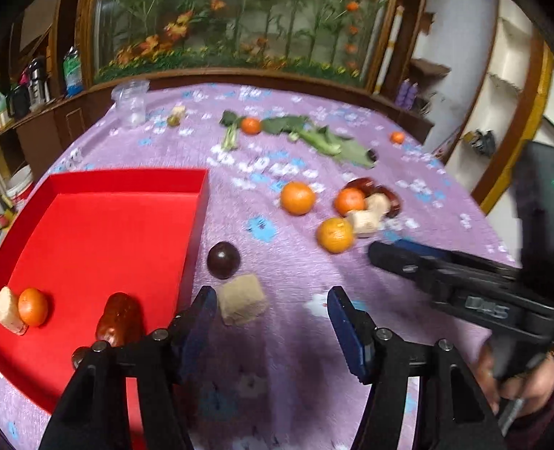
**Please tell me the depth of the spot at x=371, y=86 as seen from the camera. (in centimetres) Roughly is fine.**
Its depth is about 120 centimetres.

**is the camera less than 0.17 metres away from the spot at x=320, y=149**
no

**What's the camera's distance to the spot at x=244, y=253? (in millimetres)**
The depth is 185 millimetres.

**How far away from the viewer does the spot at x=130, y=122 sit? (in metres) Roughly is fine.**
About 0.32 metres.

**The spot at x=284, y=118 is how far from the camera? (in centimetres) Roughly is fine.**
Its depth is about 40 centimetres.

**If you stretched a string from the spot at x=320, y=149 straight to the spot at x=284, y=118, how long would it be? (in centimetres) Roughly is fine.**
Best guess: 11 centimetres.

